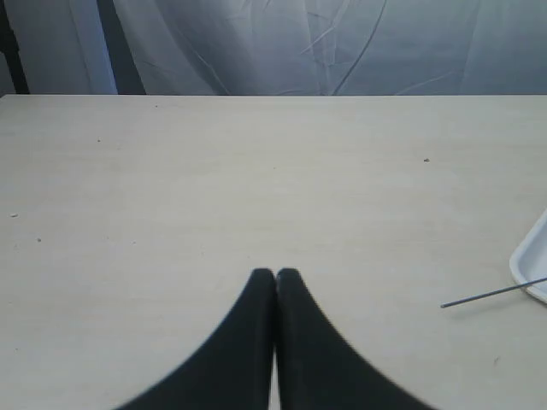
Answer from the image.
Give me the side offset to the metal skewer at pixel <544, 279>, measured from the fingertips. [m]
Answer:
Something like 0.213 meters right.
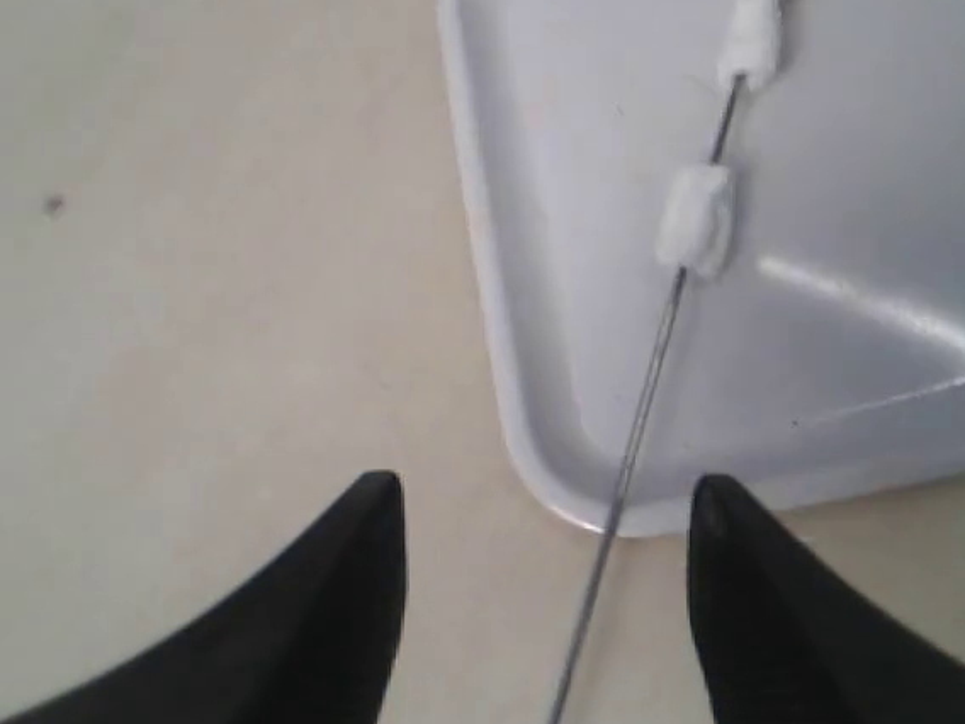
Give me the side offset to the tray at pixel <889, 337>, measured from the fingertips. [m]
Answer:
Something like 0.081 meters right.
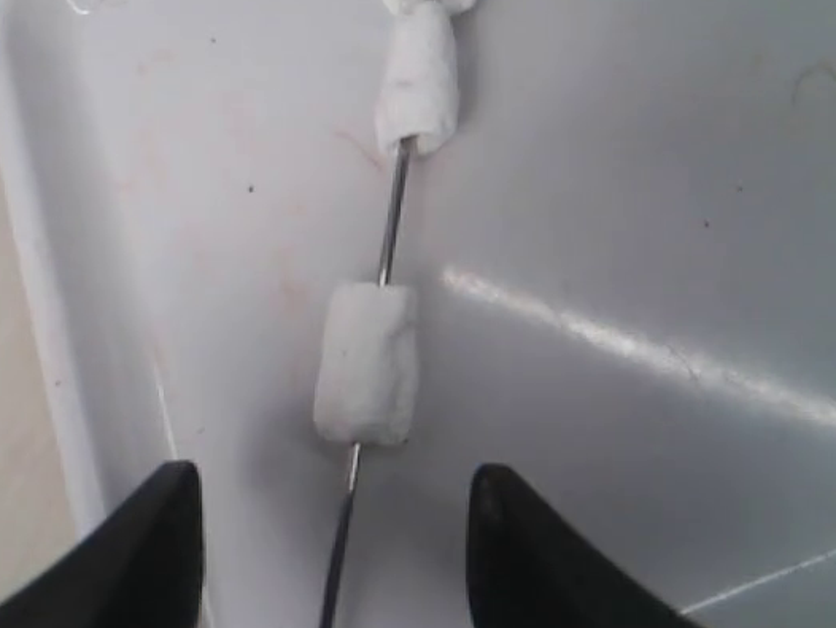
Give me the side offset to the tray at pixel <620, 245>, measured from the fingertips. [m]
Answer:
Something like 0.052 meters right.
